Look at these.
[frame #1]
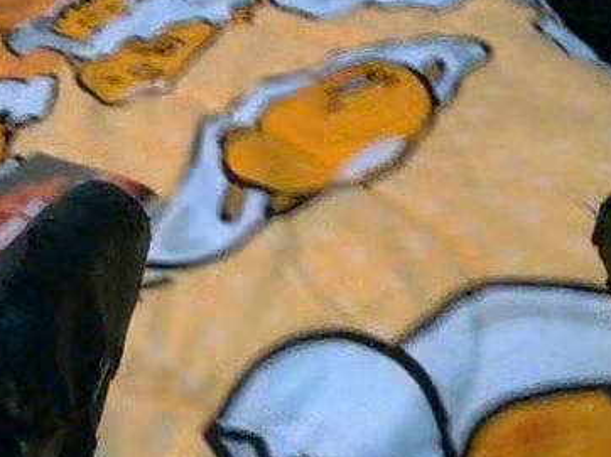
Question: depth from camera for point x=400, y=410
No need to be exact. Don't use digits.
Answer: Twenty-nine centimetres

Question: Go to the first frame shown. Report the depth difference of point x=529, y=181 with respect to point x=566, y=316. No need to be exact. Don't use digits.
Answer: Five centimetres

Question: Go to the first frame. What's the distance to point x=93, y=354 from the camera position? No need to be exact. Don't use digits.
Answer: Eight centimetres

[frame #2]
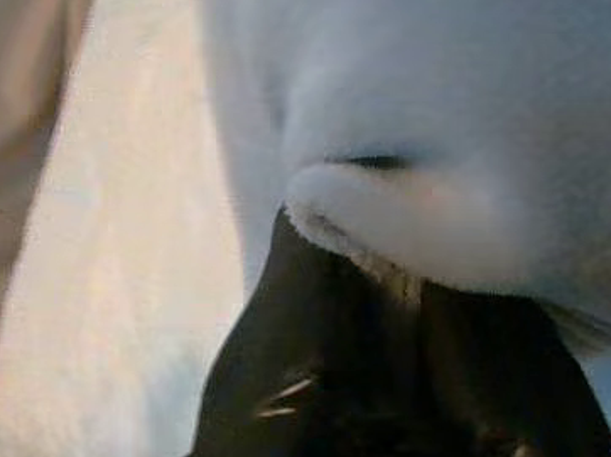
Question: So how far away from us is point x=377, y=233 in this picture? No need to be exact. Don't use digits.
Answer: Six centimetres

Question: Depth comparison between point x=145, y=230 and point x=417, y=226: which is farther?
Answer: Point x=145, y=230

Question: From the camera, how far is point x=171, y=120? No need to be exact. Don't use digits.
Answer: Thirty-nine centimetres

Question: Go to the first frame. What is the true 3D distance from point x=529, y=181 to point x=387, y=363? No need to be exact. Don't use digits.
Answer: Twelve centimetres

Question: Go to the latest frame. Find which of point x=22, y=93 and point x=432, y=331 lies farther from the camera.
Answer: Point x=22, y=93

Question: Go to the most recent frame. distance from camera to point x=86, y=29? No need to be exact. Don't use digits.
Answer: Fifty-eight centimetres

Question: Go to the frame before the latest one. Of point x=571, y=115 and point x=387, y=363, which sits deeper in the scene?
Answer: Point x=571, y=115

